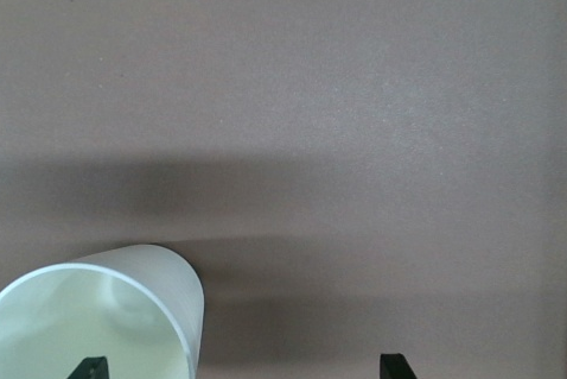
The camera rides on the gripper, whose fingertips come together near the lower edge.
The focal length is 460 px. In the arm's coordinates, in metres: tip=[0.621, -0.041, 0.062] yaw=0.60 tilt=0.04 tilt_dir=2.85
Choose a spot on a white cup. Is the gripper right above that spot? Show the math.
White cup: pixel (125, 304)
Spot straight below the gripper: (254, 302)
Offset right in the picture: about -0.065 m
Offset up in the picture: about -0.001 m
Picture right, in the arm's axes = (cos(yaw), sin(yaw)) = (cos(0.60), sin(0.60)) = (0.825, 0.565)
Picture up, in the arm's axes = (-sin(yaw), cos(yaw)) = (-0.565, 0.825)
Move = offset right * picture right + offset up * picture up = -0.065 * (0.825, 0.565) + (-0.001) * (-0.565, 0.825) = (-0.053, -0.038) m
Target = tip + move = (0.621, -0.041) + (-0.053, -0.038) = (0.568, -0.079) m
Length of the move = sqrt((-0.053)^2 + (-0.038)^2) = 0.065 m
Lined up (within 0.02 m)? 0.065 >= 0.02, so no
